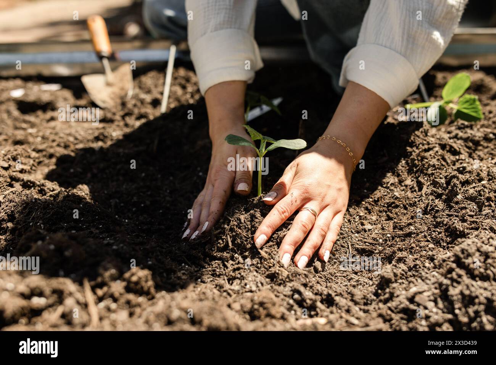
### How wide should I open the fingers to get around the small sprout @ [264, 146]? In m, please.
0.111 m

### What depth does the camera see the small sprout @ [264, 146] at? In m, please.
0.721 m

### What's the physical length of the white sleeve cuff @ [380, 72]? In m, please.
0.118 m

